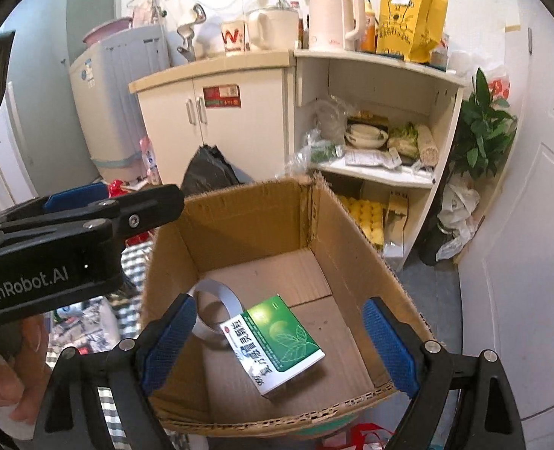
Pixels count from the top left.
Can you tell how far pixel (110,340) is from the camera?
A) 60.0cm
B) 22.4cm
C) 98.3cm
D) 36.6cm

B

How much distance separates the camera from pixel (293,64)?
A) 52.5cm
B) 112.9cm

A

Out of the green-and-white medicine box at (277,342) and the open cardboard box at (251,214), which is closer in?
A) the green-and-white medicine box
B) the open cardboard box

A

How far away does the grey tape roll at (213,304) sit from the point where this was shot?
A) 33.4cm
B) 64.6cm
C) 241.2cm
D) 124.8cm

A

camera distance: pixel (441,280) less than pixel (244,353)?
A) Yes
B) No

B

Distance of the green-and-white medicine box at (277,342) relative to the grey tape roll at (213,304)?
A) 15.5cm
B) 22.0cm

A

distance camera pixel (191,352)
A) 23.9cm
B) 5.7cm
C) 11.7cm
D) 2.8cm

A

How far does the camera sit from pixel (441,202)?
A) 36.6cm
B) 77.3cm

B

